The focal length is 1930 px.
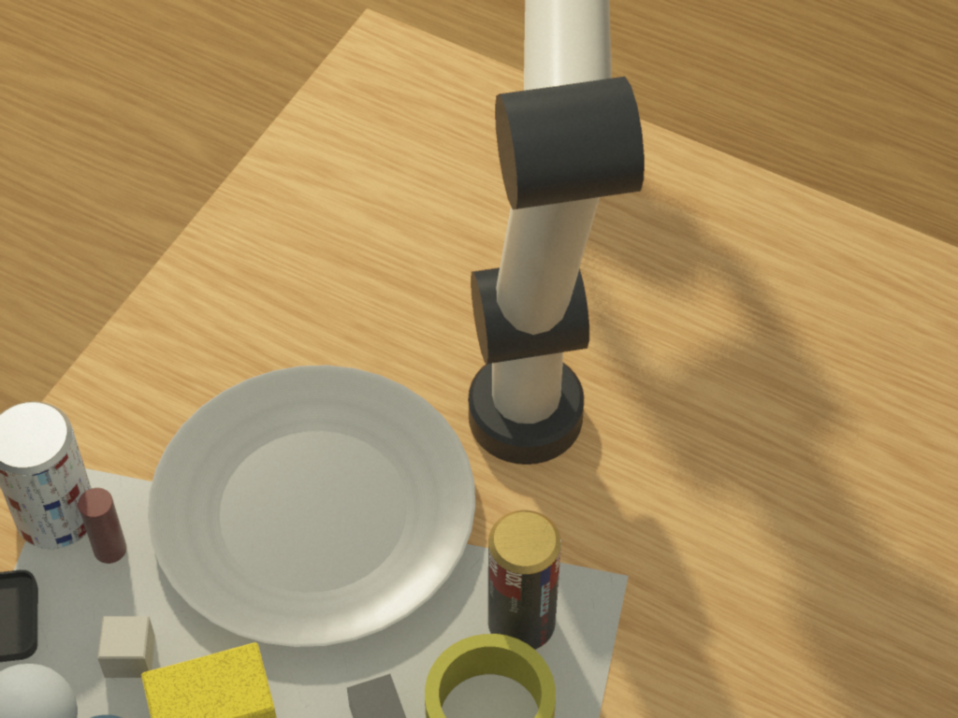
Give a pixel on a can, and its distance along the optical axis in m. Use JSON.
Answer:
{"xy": [42, 474], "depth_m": 1.452}

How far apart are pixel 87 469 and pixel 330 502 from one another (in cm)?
20.5

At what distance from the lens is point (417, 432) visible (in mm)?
1592

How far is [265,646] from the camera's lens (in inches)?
58.86

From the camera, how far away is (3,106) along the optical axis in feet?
8.868

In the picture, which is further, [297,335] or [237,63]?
[237,63]

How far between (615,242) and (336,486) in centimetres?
35.2

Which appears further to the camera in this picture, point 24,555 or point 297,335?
point 297,335

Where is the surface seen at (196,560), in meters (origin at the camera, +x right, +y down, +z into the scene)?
(-0.223, 0.160, 1.524)

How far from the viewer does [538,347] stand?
147.1cm

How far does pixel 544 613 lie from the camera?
144.6 cm

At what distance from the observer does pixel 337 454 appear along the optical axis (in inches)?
62.64

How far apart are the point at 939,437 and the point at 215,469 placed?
1.974ft

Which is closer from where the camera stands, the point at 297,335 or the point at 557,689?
the point at 557,689

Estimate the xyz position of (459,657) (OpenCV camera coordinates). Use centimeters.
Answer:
(-1.4, 22.4, 144.1)

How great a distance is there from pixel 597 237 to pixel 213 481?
1.363 feet

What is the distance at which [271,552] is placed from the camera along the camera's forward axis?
153.8 cm

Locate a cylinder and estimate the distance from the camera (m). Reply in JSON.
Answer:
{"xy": [102, 524], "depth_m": 1.488}

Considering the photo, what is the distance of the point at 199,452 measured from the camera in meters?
1.581
